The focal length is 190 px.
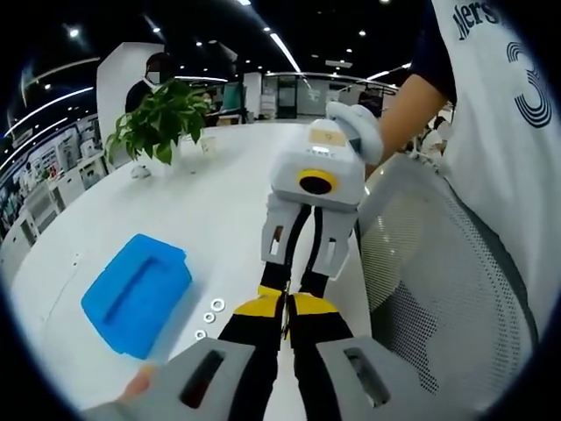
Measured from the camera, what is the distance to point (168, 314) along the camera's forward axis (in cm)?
17.7

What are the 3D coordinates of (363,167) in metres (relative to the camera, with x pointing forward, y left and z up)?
(0.117, -0.055, 0.030)

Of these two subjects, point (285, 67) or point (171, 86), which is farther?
point (285, 67)

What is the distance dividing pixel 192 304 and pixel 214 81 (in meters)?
6.216

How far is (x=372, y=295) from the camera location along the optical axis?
0.791ft

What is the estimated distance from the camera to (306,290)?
5.62 inches

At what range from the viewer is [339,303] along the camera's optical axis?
20.6cm

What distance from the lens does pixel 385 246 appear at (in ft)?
0.877

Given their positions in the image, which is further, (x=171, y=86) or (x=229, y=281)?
(x=171, y=86)

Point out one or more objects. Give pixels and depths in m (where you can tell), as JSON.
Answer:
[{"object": "mesh chair", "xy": [438, 264]}, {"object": "container", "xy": [136, 294], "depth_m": 0.191}]

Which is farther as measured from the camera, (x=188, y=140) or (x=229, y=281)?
(x=188, y=140)

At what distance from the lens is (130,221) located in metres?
0.341

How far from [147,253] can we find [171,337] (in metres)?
0.154

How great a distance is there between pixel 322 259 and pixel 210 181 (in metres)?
0.454

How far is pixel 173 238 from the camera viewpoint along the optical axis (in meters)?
0.304

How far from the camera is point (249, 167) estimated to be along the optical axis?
1.945ft

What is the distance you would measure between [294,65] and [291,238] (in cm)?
631.0

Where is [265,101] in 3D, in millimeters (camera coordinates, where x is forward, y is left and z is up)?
(5435, 621, 3698)
